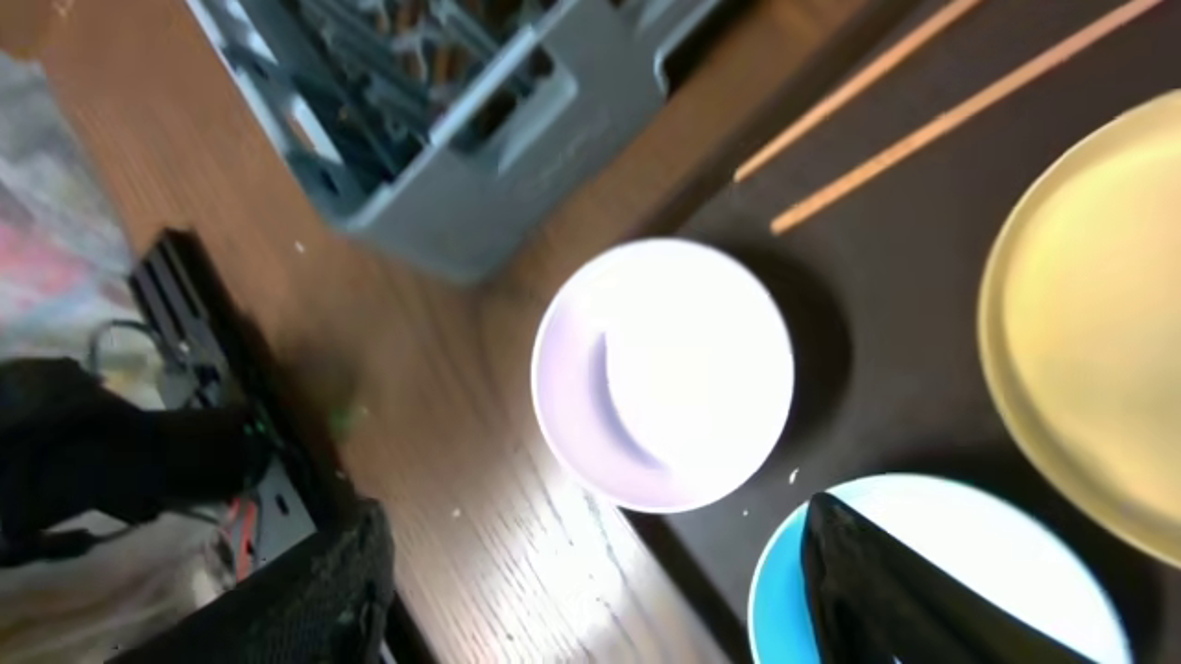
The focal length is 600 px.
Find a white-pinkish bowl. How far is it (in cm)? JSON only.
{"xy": [665, 371], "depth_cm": 29.9}
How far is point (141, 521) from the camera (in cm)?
32.2
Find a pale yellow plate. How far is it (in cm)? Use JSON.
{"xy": [1089, 351], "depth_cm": 23.8}
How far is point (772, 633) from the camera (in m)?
0.244
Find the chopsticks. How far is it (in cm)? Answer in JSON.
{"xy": [945, 124], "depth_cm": 27.1}
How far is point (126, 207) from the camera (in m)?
0.518
